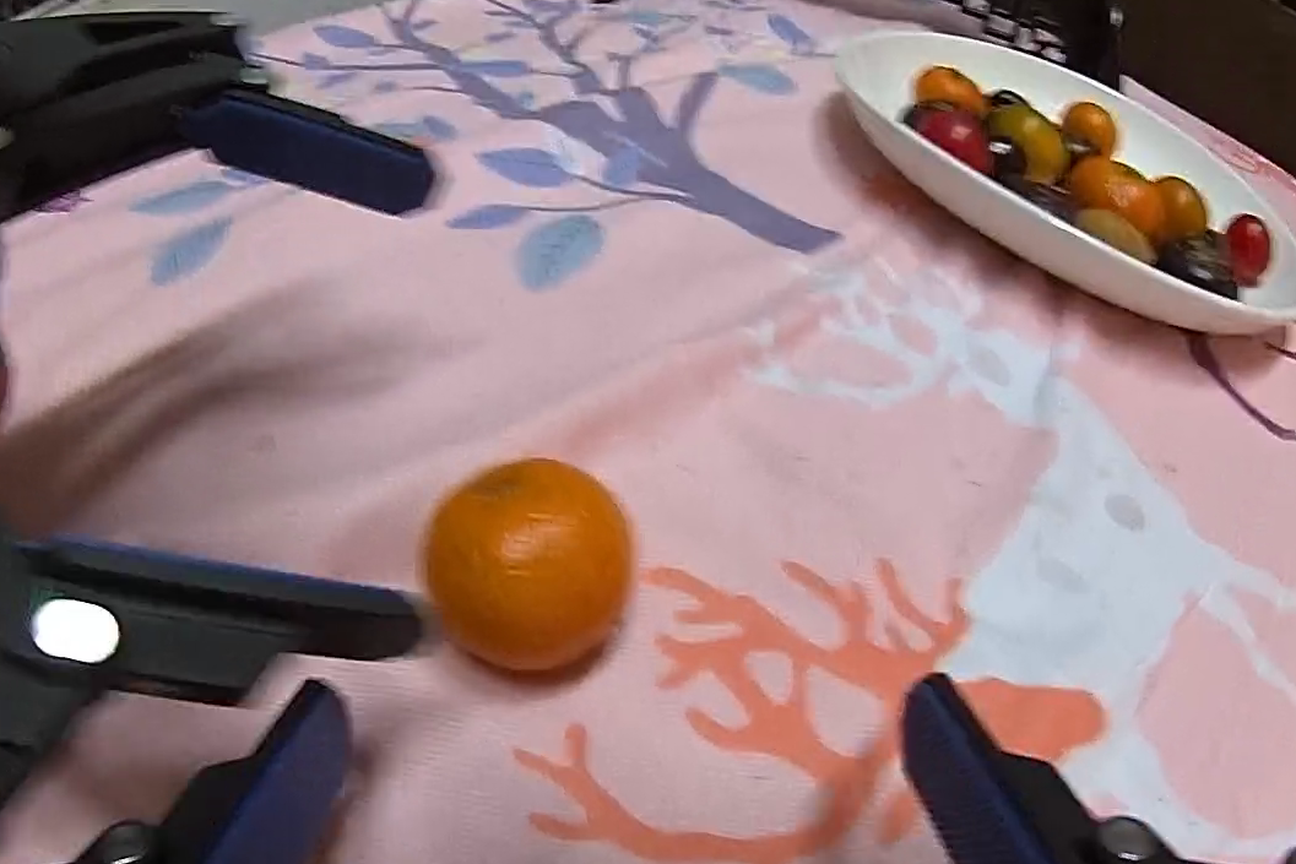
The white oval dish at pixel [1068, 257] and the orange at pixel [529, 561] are 21.2 centimetres apart.
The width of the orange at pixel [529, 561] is 4.0 centimetres.
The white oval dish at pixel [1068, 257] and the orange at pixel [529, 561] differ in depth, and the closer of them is the orange.
